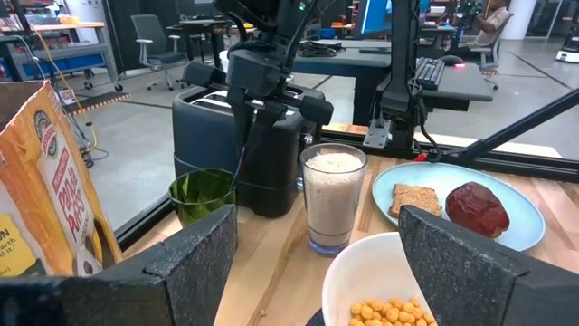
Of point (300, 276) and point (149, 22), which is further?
point (149, 22)

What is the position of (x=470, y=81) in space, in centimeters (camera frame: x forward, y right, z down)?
(114.1, 70.2, -33.1)

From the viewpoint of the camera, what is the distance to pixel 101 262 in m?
0.27

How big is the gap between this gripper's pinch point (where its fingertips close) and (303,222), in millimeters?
388

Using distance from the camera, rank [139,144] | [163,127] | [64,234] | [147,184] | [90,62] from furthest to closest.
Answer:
[90,62] → [163,127] → [139,144] → [147,184] → [64,234]

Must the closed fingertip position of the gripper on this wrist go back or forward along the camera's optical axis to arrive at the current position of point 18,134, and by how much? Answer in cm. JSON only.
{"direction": "forward", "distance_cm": 5.6}

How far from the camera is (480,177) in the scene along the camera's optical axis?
0.59m

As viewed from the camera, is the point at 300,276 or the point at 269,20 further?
the point at 300,276

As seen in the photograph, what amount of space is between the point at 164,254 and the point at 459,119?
12.667ft

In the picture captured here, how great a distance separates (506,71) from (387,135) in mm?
5555

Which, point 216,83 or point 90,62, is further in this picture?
point 90,62

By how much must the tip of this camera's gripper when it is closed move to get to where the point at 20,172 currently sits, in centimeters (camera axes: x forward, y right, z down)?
(4.7, -15.7, -1.6)

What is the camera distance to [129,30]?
4.82 m

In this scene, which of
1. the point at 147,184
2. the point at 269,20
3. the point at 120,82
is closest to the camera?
the point at 269,20

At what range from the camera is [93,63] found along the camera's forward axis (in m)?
4.27

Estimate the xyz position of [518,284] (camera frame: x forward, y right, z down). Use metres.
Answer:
(0.057, 0.045, 0.023)

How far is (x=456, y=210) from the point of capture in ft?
1.49

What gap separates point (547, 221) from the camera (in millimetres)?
495

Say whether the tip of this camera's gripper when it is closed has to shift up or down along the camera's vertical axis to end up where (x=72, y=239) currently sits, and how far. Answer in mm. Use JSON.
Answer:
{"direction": "down", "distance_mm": 35}

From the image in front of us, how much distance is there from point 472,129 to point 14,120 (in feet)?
11.79

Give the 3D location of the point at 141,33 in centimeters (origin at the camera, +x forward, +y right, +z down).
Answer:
(451.9, -234.1, -205.9)

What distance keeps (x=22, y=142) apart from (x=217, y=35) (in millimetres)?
5319

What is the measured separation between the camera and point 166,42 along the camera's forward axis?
482.9 cm

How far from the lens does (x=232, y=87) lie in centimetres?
34.1

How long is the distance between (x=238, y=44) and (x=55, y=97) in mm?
183

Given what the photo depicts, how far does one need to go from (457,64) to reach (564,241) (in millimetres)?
1245

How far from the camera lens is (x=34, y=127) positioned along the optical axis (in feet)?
0.63
